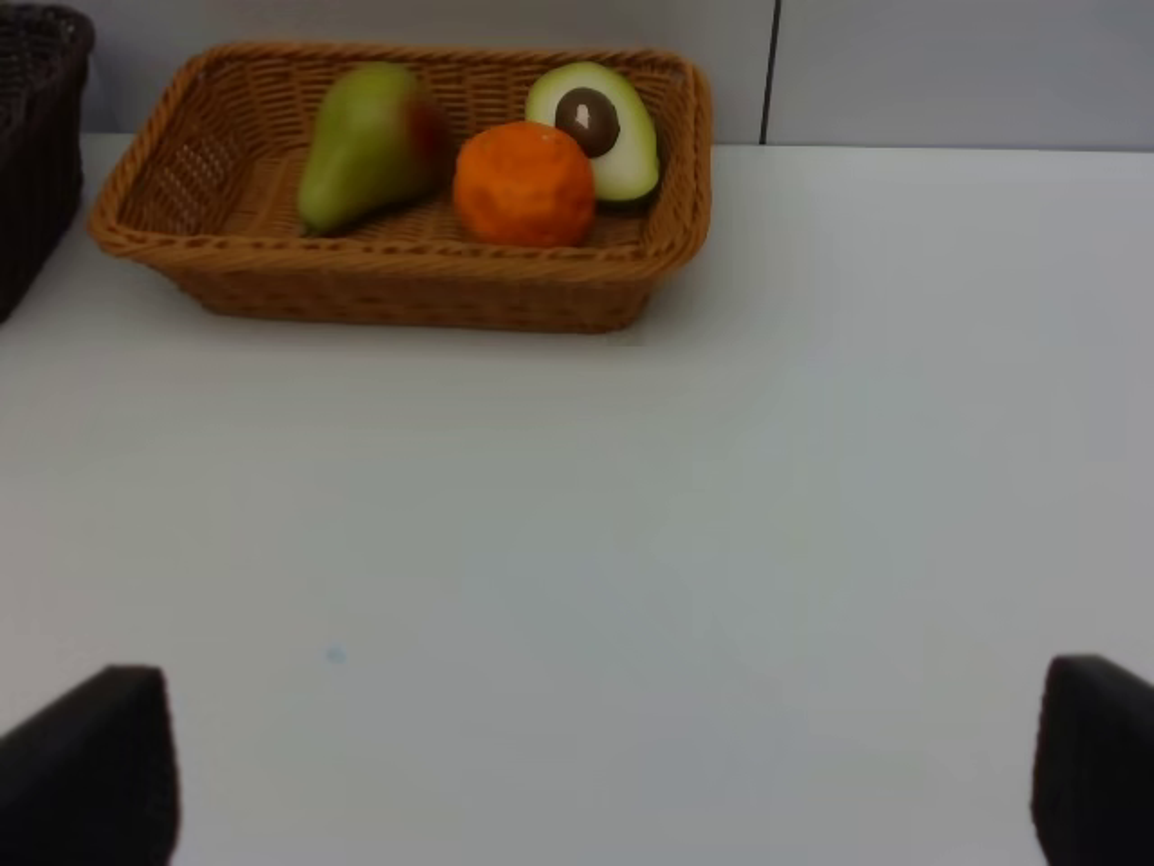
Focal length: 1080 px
From the viewpoint of this photo, the pear at (379, 152) is 22.5 in away.
From the viewpoint of this photo, the dark basket at (45, 40) is 23.6 in away.
A grasp on the pear at (379, 152) requires a jaw opening of about 3.0 in.
